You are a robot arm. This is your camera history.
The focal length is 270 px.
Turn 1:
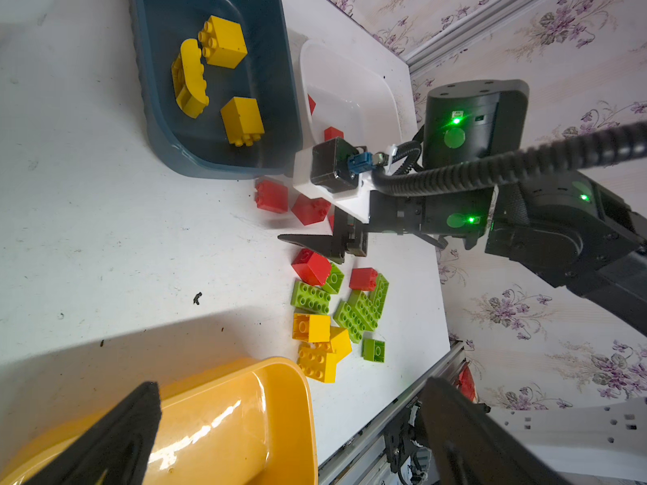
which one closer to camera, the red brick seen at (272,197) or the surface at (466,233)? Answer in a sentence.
The surface at (466,233) is closest.
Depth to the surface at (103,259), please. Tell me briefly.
About 0.213m.
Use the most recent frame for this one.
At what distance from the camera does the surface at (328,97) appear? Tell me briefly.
Somewhere near 0.461m.
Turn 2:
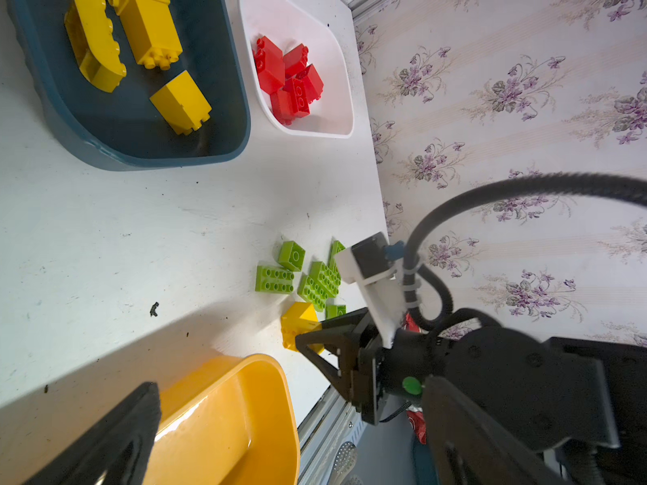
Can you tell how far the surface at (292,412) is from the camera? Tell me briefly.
Depth: 0.291m.
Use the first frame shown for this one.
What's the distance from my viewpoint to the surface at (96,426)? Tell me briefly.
Depth: 0.066m.
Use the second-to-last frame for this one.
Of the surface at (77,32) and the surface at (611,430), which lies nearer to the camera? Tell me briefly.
The surface at (77,32).
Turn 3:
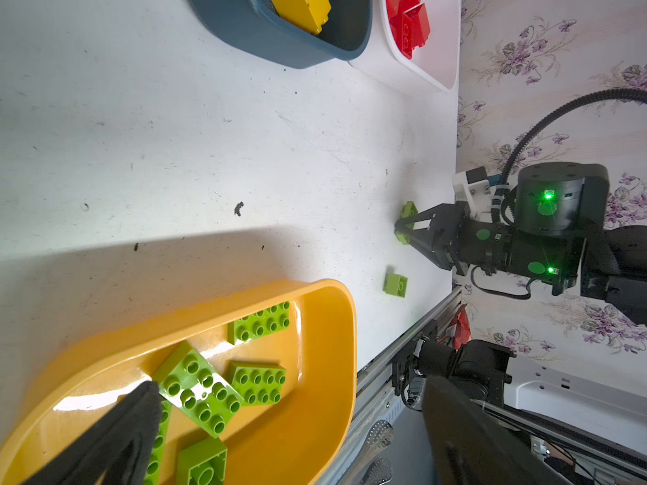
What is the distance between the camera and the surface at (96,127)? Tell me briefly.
0.149m.
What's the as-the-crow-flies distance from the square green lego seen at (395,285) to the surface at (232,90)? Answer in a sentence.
I get 0.341m.
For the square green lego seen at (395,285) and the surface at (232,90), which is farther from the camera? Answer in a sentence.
That would be the square green lego seen at (395,285).
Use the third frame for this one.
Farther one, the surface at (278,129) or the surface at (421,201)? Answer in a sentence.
The surface at (421,201) is the farther one.
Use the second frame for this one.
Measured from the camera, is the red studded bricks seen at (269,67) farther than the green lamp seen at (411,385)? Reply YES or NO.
YES
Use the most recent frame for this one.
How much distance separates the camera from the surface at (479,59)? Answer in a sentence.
Its depth is about 0.706m.
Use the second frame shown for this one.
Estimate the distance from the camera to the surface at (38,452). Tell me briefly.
0.167m or so.
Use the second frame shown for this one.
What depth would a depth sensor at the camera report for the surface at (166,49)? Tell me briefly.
Estimated at 0.231m.
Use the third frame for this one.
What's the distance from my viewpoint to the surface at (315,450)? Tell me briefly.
Around 0.256m.
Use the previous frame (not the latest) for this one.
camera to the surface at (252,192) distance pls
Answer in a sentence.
I'd say 0.351m.
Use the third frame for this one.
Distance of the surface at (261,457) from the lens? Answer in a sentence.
The camera is 0.237m from the surface at (261,457).
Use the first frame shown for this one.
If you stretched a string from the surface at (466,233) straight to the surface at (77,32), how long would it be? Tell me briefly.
Somewhere around 0.389m.
